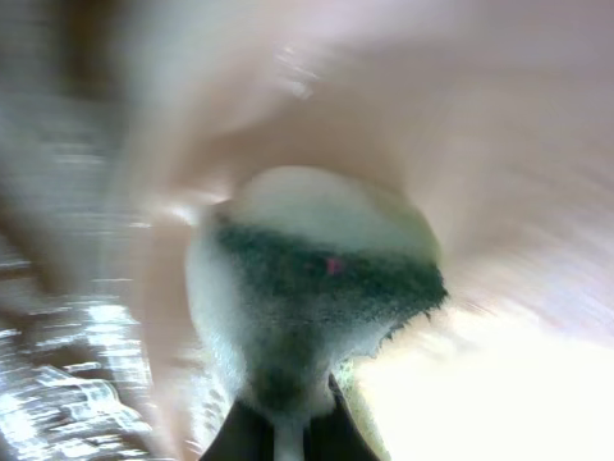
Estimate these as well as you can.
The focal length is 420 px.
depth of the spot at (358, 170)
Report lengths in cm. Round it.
I'd estimate 8 cm.
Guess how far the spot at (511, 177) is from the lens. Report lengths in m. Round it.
Maybe 0.09 m.
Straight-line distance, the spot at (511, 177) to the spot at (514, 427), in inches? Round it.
Somewhere around 3 in.
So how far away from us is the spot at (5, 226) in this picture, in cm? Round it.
9 cm.
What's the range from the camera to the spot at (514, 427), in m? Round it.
The depth is 0.12 m.
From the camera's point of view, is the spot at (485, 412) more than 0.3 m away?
no
